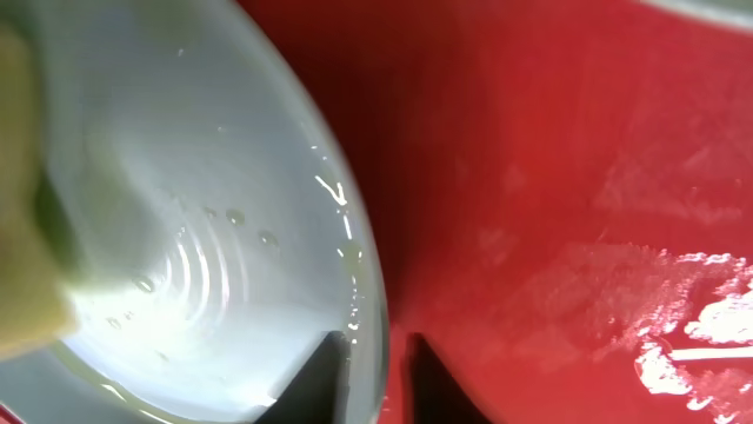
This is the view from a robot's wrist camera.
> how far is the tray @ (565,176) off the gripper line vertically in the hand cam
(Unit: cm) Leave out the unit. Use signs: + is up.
4.4
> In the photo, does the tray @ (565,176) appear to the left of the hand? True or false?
False.
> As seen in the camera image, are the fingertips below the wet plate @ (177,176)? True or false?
True.
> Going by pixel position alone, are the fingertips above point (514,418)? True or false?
True.
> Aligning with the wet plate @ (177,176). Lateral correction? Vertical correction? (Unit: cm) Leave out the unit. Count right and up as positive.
[-5.6, 3.5]
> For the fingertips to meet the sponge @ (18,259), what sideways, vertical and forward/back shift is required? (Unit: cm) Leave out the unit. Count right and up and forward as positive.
[-11.2, 0.7, 3.0]
